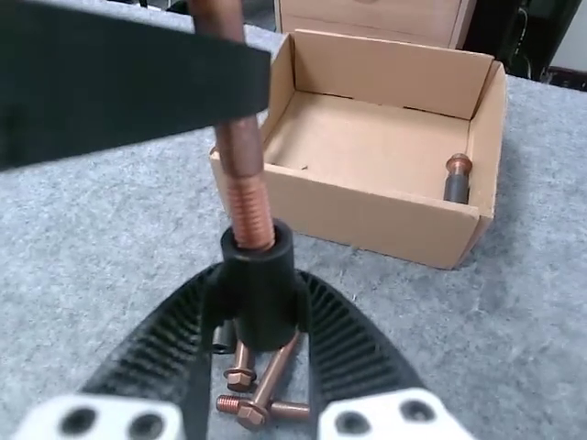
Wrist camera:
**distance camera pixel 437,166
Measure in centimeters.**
In this image, the depth of pixel 437,166 is roughly 36.3 centimeters.

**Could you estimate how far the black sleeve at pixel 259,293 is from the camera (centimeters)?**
The distance between the lens and the black sleeve at pixel 259,293 is 11.6 centimeters.

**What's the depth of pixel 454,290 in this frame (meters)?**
From the lens, pixel 454,290 is about 0.291 meters away.

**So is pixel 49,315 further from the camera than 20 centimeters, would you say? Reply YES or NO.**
YES

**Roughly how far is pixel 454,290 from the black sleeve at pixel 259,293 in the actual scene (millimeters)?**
The 3D distance between pixel 454,290 and the black sleeve at pixel 259,293 comes to 216 millimeters.

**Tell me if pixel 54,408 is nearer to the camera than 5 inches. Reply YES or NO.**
YES

